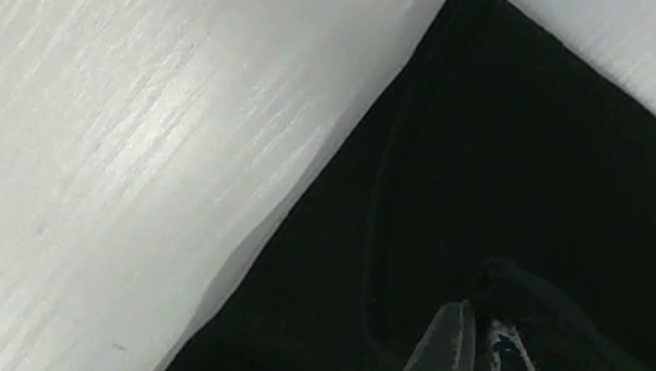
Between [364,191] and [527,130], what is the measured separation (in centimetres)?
4.5

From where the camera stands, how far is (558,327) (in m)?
0.221

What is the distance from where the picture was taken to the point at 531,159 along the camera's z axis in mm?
203

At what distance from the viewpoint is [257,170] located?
0.206 m

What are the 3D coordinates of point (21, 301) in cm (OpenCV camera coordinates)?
(-7.8, 3.0, 22.1)

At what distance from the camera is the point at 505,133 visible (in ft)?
0.658

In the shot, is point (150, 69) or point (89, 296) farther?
point (89, 296)

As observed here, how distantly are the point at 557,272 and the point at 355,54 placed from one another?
0.270ft

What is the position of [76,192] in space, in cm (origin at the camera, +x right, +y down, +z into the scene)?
(-6.0, 0.2, 20.9)

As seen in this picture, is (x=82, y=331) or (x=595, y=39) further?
(x=82, y=331)

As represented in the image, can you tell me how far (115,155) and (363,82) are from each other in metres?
0.062

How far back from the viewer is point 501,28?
0.624ft

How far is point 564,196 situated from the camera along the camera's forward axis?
207 mm

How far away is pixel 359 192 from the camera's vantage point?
20.8 cm

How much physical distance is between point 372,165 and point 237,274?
0.047 metres

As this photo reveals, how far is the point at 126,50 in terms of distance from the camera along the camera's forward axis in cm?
19.4

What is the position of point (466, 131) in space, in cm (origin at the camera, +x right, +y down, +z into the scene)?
(3.5, -1.4, 20.0)

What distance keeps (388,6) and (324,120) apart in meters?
0.032

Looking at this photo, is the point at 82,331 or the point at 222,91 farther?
the point at 82,331

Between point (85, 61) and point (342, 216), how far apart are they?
0.230 feet

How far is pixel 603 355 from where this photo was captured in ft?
0.742
